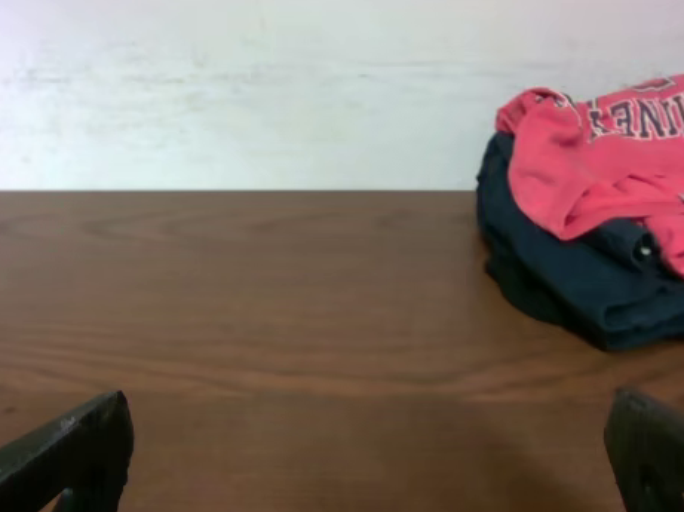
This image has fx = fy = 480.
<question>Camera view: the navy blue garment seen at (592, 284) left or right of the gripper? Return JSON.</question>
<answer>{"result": "right"}</answer>
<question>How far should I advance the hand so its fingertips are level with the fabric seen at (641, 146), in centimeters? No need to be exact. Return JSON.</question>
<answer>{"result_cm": 35}</answer>
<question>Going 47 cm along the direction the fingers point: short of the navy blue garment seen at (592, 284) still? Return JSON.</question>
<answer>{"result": false}</answer>
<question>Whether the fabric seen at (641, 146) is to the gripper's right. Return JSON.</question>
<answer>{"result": true}</answer>
